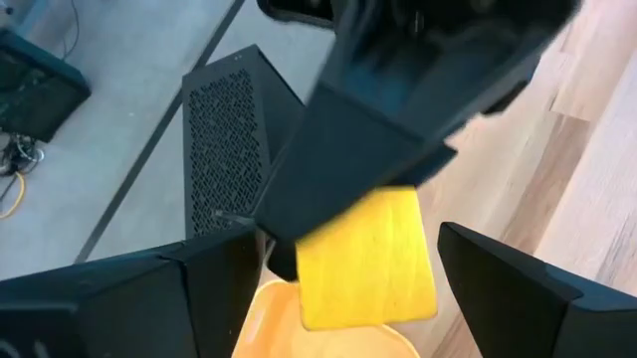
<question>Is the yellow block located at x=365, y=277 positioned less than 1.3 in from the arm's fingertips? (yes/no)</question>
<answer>Yes.</answer>
